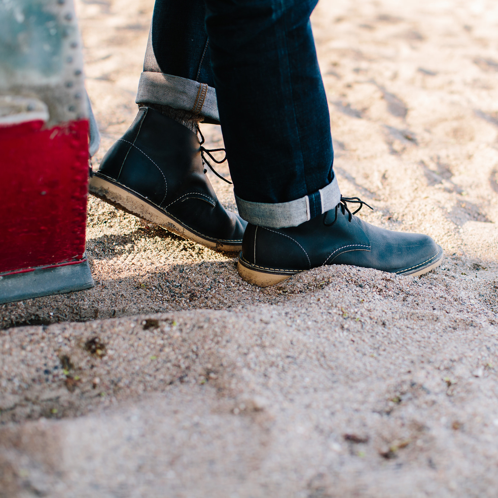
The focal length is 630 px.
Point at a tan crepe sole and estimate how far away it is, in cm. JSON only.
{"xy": [279, 277], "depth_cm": 92.0}
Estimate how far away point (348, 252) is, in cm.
94.1
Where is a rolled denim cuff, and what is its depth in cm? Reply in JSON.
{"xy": [290, 208], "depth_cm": 86.0}
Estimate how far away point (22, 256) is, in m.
0.800
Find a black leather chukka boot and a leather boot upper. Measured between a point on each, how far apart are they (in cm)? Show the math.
Black leather chukka boot: at (332, 248), depth ≈ 92.9 cm
Leather boot upper: at (169, 174), depth ≈ 96.8 cm
Gap across the image ≈ 26.8 cm
Depth gap = 96.8 - 92.9 = 3.9 cm
Straight-line distance = √(gap across the image² + depth gap²) = √(26.8² + 3.9²) = 27.1 cm
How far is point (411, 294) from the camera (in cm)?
89.7
